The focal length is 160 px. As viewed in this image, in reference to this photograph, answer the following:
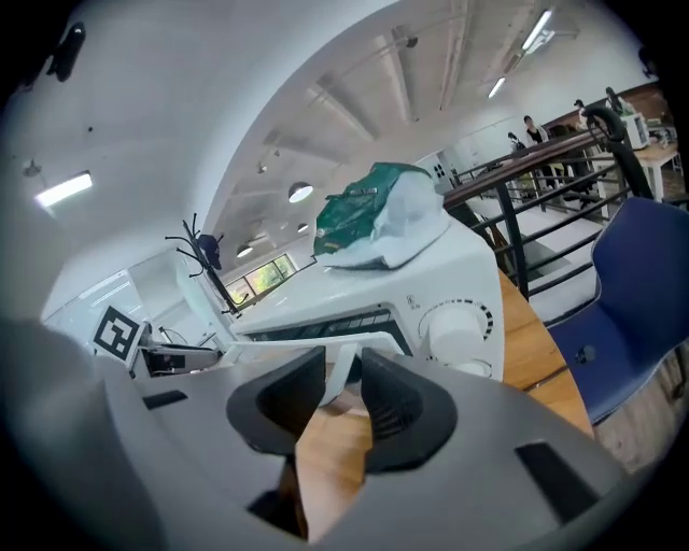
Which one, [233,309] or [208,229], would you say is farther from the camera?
[208,229]

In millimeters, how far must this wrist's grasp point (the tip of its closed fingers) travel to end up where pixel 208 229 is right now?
2590

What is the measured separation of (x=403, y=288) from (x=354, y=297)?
1.42 inches

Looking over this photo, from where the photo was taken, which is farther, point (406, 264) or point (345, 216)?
point (345, 216)

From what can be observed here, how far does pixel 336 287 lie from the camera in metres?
0.14

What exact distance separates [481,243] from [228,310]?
1.27 m

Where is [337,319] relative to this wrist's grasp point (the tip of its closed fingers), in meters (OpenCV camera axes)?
(0.000, -0.010, 0.035)

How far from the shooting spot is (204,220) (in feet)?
5.22

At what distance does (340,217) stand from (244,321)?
0.757 feet

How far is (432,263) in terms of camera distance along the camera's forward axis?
3.46 inches

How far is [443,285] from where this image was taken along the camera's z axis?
3.44 inches

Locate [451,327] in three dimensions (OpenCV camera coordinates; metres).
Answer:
(0.065, 0.035, 0.088)

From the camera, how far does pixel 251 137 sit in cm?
95.2

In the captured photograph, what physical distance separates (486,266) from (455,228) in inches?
1.85

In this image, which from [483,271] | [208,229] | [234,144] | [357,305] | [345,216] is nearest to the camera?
[483,271]

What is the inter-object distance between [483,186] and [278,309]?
968 mm

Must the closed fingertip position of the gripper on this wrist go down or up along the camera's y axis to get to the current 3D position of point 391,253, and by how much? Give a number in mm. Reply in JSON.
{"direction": "up", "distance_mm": 64}

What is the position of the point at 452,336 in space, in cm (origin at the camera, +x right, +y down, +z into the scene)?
(6.7, 4.1, 8.8)

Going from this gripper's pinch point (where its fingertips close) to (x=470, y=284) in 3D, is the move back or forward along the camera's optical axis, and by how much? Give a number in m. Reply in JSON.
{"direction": "back", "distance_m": 0.027}

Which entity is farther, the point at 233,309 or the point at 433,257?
the point at 233,309

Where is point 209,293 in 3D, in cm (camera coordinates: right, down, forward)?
(-94.8, 15.5, 93.4)

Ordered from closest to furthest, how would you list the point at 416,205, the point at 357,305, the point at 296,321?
the point at 416,205 → the point at 357,305 → the point at 296,321

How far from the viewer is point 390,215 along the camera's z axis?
9.5 centimetres

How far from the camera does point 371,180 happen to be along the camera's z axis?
0.510 ft

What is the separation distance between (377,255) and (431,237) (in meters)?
0.04

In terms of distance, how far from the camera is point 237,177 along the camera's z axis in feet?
4.25

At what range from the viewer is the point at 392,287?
102mm
